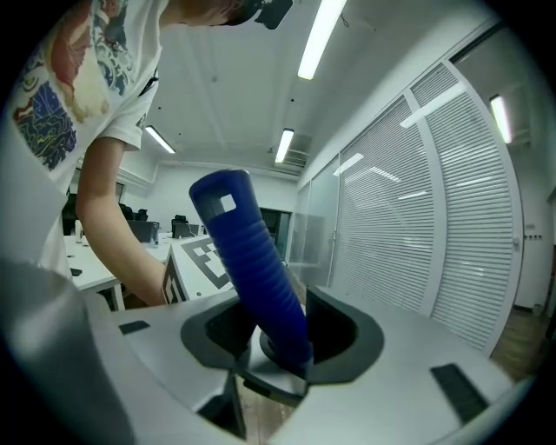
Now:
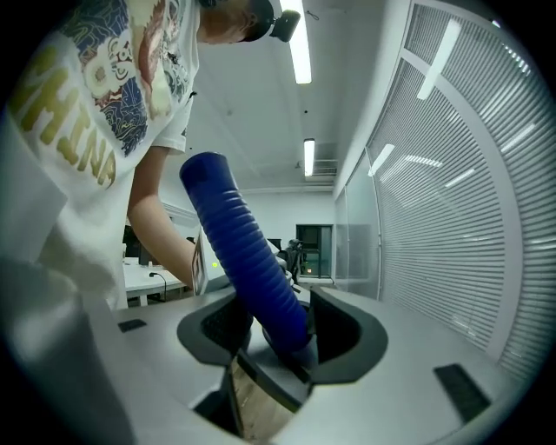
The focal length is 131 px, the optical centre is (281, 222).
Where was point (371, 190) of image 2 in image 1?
[335, 189]
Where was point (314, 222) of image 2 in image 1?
[275, 208]
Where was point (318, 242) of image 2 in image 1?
[276, 227]
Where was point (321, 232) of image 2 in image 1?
[280, 217]
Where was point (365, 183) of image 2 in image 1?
[330, 181]
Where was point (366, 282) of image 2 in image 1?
[316, 267]
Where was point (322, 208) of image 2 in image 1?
[285, 195]
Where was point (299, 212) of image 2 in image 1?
[262, 195]
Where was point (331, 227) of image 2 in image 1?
[290, 214]
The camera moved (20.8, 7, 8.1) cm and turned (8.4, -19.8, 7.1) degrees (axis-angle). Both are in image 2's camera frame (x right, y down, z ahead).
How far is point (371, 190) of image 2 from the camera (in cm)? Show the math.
In image 1: (335, 189)
Lens distortion: too large to triangulate
Estimated depth ≈ 147.9 cm
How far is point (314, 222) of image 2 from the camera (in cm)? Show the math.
In image 1: (275, 208)
Lens distortion: small
Corrected for the turn = (275, 208) rotated by (-8.4, 19.8, -7.1) degrees = (321, 225)
Disparity in x = 321 − 314 = 7 px, too small to triangulate
Estimated depth ≈ 412.6 cm
